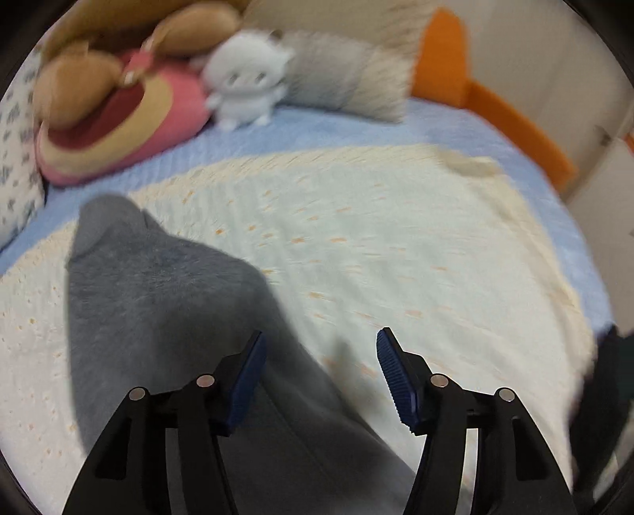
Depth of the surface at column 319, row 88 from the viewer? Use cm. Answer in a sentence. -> In camera coordinates, the surface at column 319, row 88 has a depth of 33.0 cm.
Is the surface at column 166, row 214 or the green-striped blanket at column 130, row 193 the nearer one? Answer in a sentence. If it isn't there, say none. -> none
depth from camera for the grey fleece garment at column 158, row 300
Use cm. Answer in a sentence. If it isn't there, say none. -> The picture puts the grey fleece garment at column 158, row 300 at a depth of 11.4 cm.
